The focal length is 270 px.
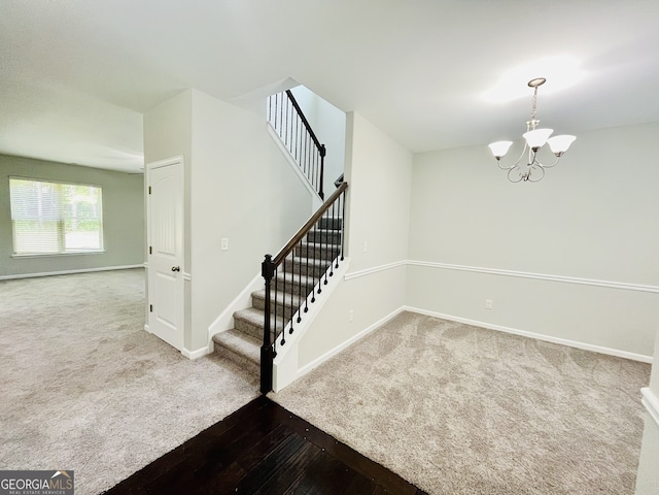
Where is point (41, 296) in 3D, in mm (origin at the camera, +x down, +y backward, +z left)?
(836, -4531, 4921)

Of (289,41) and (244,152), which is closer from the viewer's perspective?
(289,41)

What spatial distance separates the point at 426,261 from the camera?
13.9 feet

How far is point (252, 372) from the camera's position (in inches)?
94.9

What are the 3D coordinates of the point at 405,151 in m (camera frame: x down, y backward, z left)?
(-1.45, -3.99, -1.14)

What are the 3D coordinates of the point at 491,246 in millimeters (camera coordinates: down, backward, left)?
(-7, -3711, -2271)

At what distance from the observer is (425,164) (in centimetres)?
416

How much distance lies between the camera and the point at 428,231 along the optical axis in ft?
13.8

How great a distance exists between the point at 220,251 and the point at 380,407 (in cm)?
209

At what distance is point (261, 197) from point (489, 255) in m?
3.20

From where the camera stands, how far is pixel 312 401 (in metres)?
2.07

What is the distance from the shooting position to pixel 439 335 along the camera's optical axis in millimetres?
3430

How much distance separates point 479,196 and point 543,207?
740 mm

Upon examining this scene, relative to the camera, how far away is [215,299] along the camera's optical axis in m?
2.80

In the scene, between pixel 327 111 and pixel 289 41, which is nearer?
pixel 289 41

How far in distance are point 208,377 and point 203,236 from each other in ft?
4.28

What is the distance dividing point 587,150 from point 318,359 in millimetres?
3866

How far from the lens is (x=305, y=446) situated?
1.68 metres

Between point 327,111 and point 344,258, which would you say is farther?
point 327,111

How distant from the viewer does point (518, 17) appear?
146 cm

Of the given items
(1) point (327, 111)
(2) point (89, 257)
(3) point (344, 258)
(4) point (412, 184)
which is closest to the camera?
(3) point (344, 258)

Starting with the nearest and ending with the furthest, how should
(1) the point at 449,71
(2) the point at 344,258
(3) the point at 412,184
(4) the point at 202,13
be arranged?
1. (4) the point at 202,13
2. (1) the point at 449,71
3. (2) the point at 344,258
4. (3) the point at 412,184

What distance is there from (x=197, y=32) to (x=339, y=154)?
3.50 meters
